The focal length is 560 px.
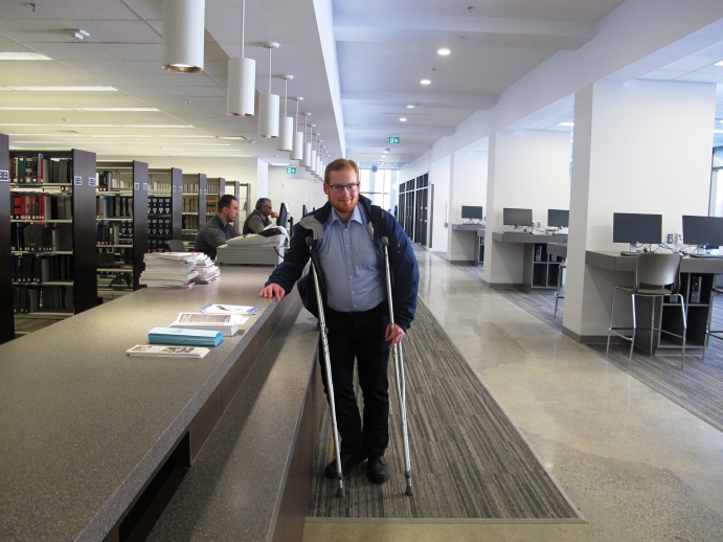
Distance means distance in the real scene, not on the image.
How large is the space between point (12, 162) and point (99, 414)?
6.65 metres

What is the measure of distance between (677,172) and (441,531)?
5312 mm

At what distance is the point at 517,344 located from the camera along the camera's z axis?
6273 millimetres

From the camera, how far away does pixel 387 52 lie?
766 centimetres

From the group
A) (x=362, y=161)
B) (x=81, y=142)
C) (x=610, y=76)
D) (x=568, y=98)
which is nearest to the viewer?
(x=610, y=76)

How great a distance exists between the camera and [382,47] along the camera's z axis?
743 centimetres

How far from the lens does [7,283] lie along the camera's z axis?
17.8 ft

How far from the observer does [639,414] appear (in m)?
4.19

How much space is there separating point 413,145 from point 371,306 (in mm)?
16597

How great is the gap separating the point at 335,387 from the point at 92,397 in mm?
1564

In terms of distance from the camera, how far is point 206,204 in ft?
39.6

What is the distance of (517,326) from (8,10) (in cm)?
617

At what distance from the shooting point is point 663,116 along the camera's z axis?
20.2 ft

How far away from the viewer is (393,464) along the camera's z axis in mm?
3270

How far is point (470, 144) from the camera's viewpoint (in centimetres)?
1267

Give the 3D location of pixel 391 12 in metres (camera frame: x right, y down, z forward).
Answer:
(0.34, -2.86, 6.22)

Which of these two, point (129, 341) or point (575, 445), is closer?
point (129, 341)

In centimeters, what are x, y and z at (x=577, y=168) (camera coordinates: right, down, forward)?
(253, -120, 660)

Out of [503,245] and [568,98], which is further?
[503,245]

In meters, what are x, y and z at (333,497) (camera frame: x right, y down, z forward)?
(-0.14, 1.16, 2.88)

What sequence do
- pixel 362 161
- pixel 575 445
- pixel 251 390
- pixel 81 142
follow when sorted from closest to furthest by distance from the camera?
1. pixel 251 390
2. pixel 575 445
3. pixel 81 142
4. pixel 362 161

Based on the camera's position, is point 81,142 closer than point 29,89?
No

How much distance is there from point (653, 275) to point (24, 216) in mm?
6982
